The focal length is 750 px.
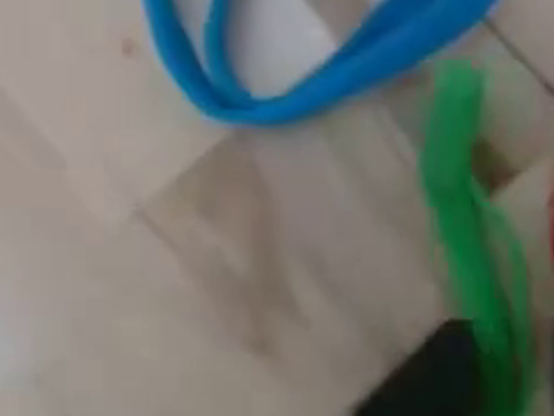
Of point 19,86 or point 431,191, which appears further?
point 19,86

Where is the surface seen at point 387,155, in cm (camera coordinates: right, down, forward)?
(1.6, -0.8, 10.8)

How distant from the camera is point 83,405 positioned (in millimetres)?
125

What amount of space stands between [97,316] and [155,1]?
0.049 m

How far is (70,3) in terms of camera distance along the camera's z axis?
122 mm

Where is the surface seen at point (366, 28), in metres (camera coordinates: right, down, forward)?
(0.013, -0.025, 0.105)

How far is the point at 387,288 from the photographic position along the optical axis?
0.359 feet

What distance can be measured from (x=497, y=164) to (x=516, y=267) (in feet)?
0.050

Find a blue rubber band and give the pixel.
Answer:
(366,49)

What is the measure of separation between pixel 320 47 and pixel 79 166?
42mm

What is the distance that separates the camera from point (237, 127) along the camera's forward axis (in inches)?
4.54

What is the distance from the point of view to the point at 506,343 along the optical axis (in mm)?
103

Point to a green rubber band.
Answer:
(470,240)

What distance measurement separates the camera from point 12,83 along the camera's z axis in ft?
0.413

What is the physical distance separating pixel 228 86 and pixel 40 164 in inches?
1.32

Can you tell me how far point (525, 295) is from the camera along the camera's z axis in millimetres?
103

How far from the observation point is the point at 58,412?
0.415 feet
